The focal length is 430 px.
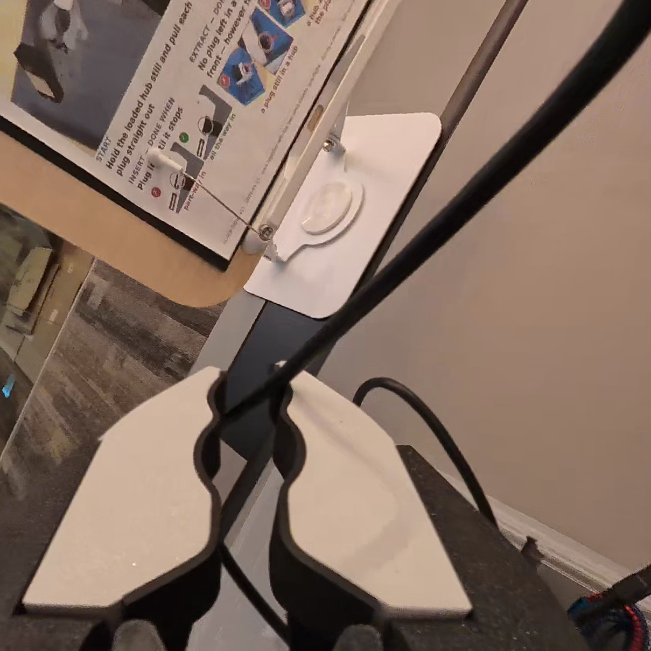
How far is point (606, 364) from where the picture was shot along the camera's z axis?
1.041 ft

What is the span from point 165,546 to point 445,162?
0.451 meters

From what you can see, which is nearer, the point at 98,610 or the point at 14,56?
the point at 98,610

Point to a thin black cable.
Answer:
(450, 227)

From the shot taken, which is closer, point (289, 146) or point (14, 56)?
point (14, 56)

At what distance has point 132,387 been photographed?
1.816 metres

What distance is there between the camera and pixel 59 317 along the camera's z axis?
251.3 cm

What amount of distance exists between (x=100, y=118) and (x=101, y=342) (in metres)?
2.117

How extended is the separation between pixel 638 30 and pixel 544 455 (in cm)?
29.8

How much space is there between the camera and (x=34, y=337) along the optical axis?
8.627 feet

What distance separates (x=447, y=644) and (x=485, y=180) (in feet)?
0.254

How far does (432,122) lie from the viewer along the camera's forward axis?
0.480 m

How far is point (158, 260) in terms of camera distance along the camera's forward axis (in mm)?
312

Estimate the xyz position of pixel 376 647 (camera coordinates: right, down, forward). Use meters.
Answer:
(0.007, 0.043, 0.053)

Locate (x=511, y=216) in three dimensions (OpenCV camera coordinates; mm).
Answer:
(142, -81, 399)

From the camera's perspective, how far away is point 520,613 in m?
0.062

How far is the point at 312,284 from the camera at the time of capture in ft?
1.566
